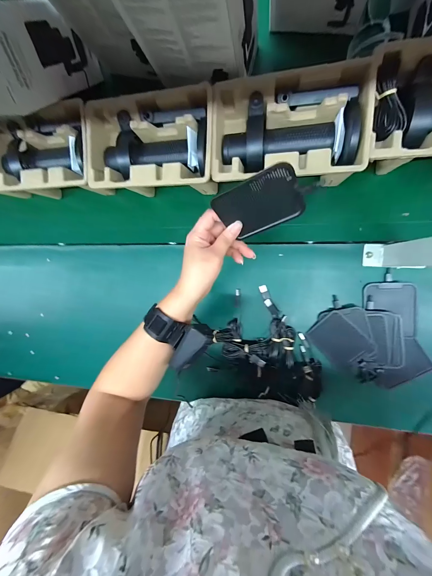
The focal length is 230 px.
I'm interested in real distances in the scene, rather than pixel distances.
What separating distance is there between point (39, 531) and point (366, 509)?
0.240m

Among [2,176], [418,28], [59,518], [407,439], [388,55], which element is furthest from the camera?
[407,439]

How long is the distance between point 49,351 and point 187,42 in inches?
28.80

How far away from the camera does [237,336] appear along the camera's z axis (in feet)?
1.567

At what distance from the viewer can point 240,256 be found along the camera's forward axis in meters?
0.333

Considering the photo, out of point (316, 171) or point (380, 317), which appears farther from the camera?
point (380, 317)

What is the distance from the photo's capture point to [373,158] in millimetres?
333

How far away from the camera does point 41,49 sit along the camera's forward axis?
14.67 inches

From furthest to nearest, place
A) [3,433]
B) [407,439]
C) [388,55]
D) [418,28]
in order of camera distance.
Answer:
[3,433], [407,439], [418,28], [388,55]

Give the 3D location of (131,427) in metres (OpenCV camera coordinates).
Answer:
(-0.106, 0.176, 0.295)

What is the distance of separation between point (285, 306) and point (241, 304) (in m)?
0.087

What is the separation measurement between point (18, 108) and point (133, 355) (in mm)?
418

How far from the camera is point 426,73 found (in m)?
0.315

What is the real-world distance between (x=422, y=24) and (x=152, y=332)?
60.2 centimetres

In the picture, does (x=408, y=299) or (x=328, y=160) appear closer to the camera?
(x=328, y=160)

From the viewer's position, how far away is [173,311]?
30.5 cm

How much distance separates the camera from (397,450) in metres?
0.768

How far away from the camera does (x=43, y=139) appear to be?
450 millimetres

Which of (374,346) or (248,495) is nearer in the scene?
(248,495)

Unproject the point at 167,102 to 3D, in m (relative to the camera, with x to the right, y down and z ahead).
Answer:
(-0.078, -0.298, 0.378)

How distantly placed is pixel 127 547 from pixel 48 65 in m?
0.623

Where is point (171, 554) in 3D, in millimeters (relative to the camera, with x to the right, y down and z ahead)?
(-30, 183, 161)

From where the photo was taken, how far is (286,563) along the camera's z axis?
5.77 inches
